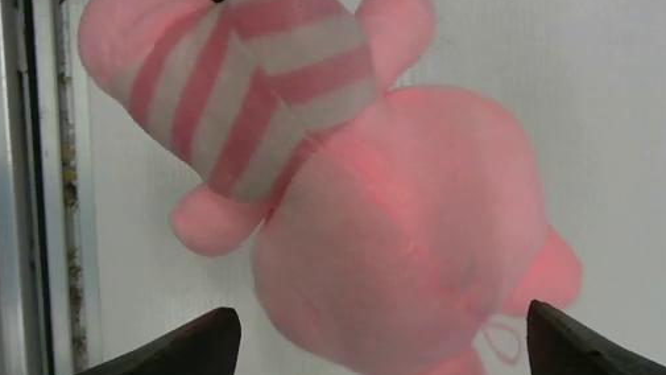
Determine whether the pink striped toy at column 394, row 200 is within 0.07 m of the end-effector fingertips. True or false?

true

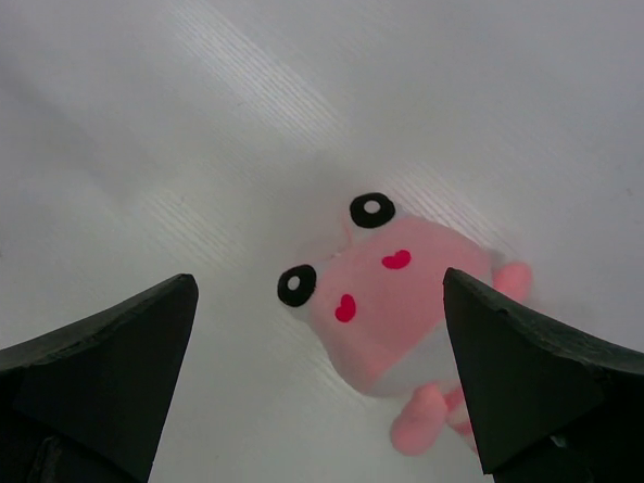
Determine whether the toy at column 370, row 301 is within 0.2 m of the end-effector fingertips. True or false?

true

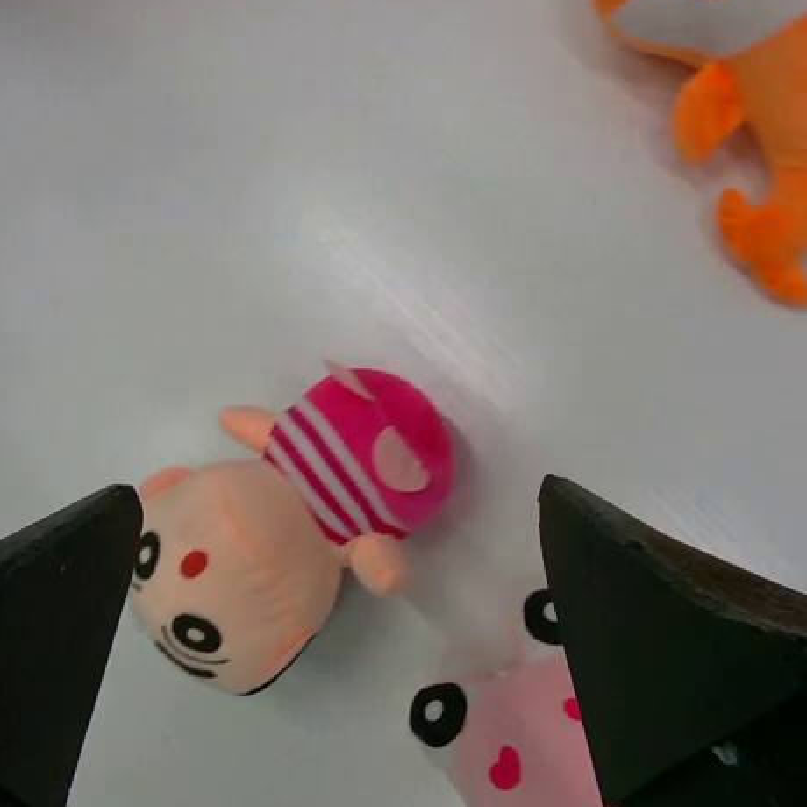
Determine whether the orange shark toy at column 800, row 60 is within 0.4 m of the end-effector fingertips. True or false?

true

